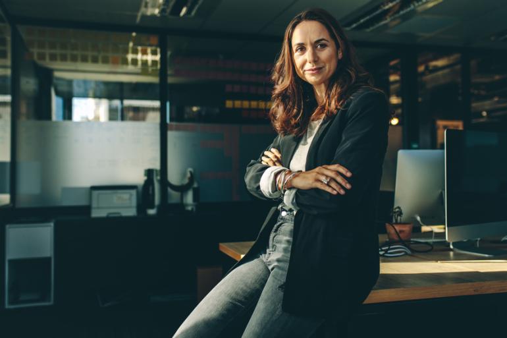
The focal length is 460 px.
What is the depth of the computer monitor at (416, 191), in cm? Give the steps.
Opposite edges: (415, 149), (415, 224)
True size: about 37.4 cm
Size in pixels = 224 - 149 = 75 px
Distance = focal length * true size / size in pixels = 460 * 37.4 / 75 = 229.4 cm
